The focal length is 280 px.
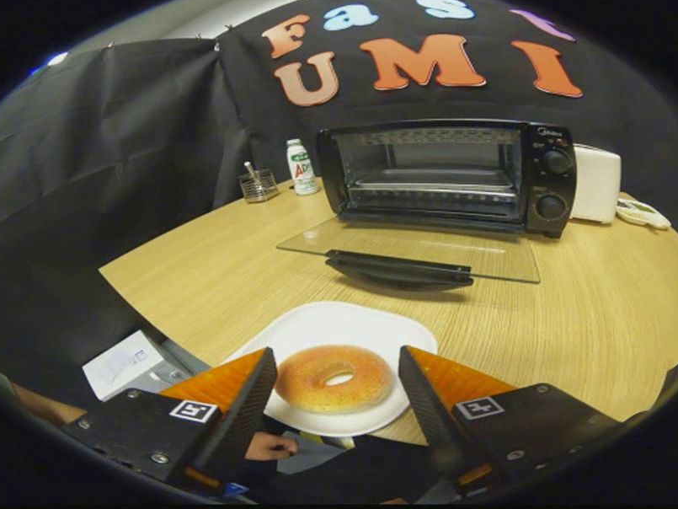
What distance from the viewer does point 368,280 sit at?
247 millimetres

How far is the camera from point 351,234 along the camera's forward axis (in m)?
0.37

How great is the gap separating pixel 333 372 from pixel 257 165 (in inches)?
45.23

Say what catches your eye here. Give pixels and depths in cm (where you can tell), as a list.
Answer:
- small white bottle (301, 167): 57.6 cm
- white plate (339, 328): 21.3 cm
- white appliance (597, 184)
- wire holder (257, 186)
- donut (333, 377): 15.6 cm
- dark handle (400, 267): 22.5 cm

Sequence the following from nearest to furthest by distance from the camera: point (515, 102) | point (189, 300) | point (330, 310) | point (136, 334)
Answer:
point (330, 310) → point (189, 300) → point (515, 102) → point (136, 334)

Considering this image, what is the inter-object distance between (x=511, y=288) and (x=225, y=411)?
24.2 cm

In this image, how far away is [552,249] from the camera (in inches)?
9.74

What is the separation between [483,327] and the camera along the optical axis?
185 millimetres

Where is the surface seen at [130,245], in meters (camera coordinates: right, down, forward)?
(-0.753, -0.047, 0.800)

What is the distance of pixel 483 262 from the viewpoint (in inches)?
10.00

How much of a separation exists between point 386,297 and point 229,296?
0.562ft

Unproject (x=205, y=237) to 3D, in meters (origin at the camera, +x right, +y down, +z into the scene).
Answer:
(-0.255, -0.044, 0.489)

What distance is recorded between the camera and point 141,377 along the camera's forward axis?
0.67 metres

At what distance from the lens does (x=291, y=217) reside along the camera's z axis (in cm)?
49.7

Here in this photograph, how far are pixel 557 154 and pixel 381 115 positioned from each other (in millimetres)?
629

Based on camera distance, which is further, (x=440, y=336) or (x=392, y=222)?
(x=392, y=222)

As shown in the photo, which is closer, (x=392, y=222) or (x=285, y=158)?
(x=392, y=222)

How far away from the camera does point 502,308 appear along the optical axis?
0.20 m
